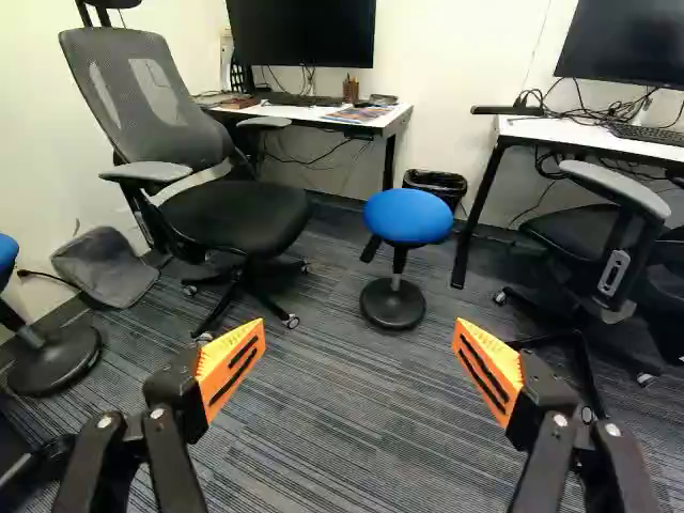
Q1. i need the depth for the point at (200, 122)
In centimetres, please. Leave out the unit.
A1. 93.5

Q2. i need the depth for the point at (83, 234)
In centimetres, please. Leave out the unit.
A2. 117.5

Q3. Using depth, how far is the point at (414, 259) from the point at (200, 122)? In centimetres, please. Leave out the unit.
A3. 124.4

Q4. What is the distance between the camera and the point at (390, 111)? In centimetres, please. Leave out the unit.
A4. 129.9

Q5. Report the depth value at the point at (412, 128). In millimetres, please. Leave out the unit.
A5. 1587

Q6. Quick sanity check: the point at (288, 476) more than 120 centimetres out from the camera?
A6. No.

